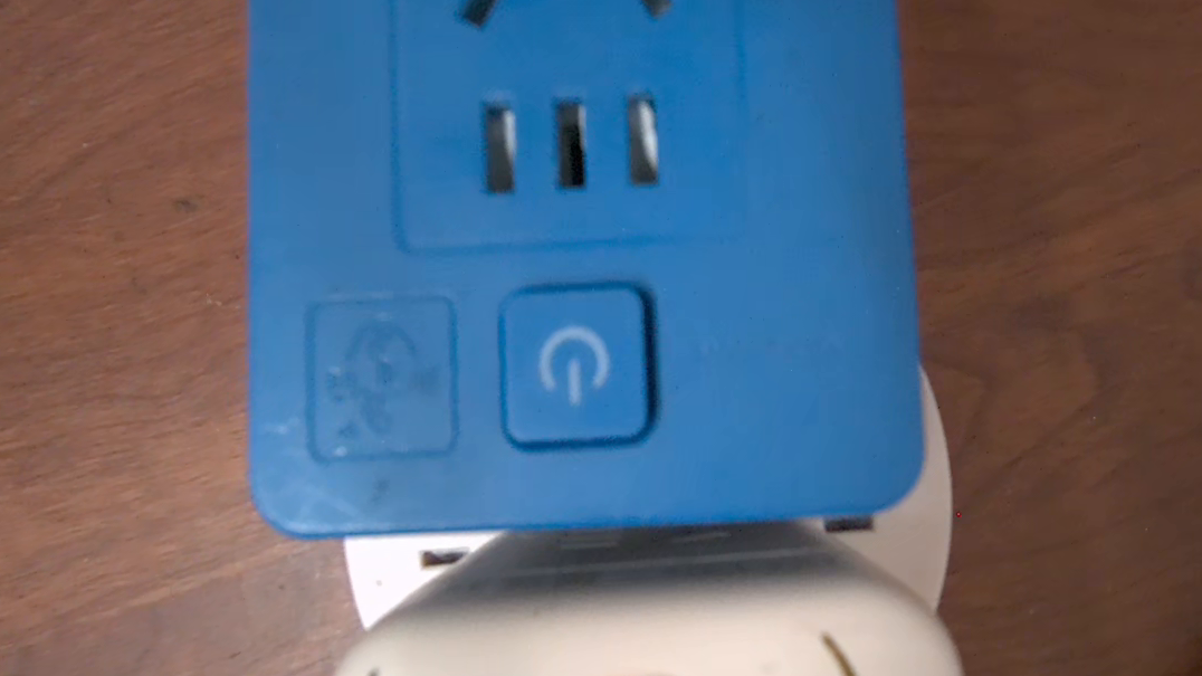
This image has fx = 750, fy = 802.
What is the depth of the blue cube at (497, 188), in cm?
7.2
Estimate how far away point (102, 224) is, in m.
0.153
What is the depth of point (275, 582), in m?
0.150
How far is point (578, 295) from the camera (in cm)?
6.8
